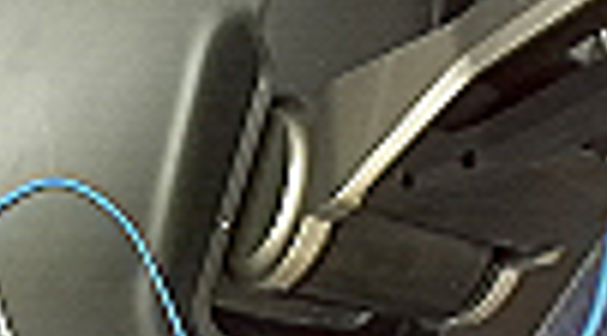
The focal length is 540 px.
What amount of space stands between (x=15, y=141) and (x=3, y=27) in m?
0.069

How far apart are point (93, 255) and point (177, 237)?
5.5 cm

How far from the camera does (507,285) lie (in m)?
0.377

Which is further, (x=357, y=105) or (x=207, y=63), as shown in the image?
(x=207, y=63)

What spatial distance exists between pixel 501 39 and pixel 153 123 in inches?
8.17

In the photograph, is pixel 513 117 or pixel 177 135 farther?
pixel 177 135

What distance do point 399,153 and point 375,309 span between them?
0.134 metres

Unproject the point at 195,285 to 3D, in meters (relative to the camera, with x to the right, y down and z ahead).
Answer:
(-0.069, 0.075, 0.334)

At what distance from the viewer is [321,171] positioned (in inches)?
11.72

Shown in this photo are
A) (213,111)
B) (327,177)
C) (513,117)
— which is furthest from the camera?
(213,111)

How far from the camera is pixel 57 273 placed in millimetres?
313

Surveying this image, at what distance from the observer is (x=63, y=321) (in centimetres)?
31.4

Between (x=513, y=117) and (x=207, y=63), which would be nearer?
(x=513, y=117)

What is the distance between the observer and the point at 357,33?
47.9cm

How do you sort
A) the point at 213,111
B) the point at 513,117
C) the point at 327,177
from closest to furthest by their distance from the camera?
1. the point at 513,117
2. the point at 327,177
3. the point at 213,111

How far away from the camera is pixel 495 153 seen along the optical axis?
238mm

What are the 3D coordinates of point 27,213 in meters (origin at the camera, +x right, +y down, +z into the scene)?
(-0.167, 0.027, 0.304)

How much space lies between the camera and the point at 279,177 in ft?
1.037

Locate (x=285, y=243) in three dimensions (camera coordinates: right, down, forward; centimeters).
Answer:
(-1.1, 4.2, 30.2)

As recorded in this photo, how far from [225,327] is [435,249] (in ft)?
0.493

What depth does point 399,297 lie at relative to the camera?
0.349 m

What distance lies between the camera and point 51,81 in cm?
31.5

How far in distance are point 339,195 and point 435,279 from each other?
10.9 centimetres
